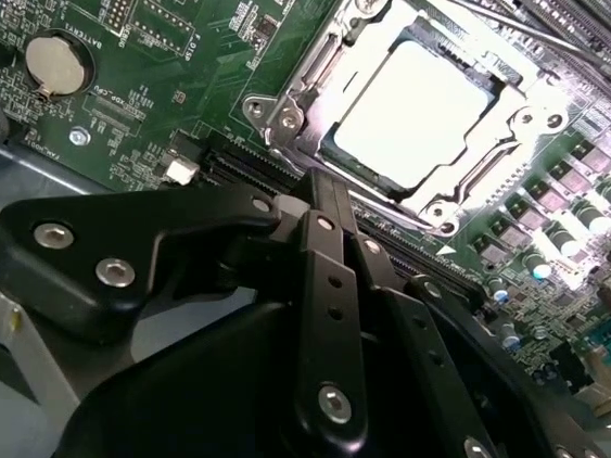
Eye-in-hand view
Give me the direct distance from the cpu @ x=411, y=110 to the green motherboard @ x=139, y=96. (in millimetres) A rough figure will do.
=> 99 mm
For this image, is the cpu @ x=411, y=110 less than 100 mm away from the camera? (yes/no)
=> no
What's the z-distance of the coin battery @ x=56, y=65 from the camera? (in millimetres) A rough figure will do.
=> 143 mm
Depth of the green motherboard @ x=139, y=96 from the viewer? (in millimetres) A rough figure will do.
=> 155 mm
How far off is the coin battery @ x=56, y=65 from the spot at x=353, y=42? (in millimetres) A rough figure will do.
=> 102 mm
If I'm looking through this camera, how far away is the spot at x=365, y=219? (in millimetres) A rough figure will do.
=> 184 mm
